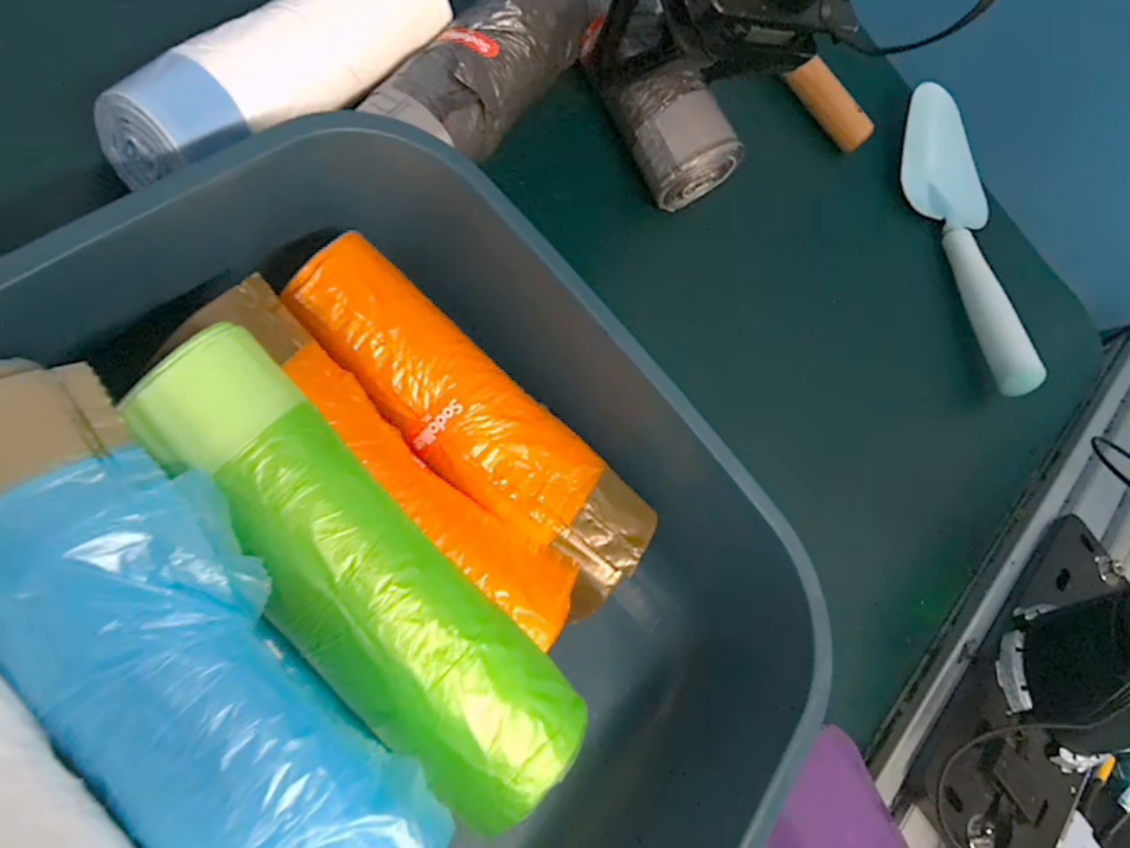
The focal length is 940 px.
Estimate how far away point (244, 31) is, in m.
0.34
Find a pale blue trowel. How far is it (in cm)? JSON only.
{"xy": [944, 190], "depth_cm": 57.9}
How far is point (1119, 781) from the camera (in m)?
0.46
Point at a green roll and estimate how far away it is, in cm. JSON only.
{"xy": [387, 620], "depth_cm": 24.7}
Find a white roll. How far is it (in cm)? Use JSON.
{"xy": [295, 56], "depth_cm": 34.3}
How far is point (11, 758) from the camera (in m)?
0.19
